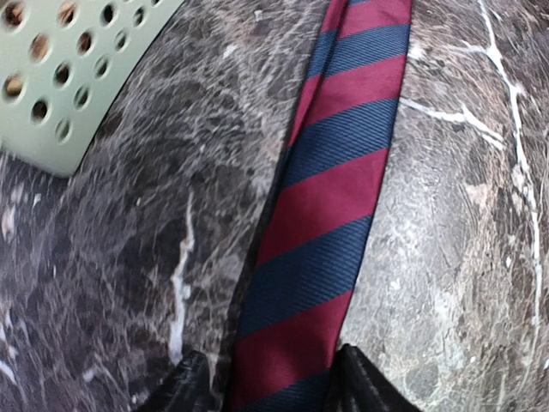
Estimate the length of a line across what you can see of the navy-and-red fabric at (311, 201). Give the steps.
Actual size ≈ 3.2 cm
Opposite edges: (279, 193), (371, 218)
Size in pixels = √((371 − 279)² + (218 − 193)²) = 95 px
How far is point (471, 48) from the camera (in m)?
0.130
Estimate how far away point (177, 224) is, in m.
0.107
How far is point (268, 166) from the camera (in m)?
0.112
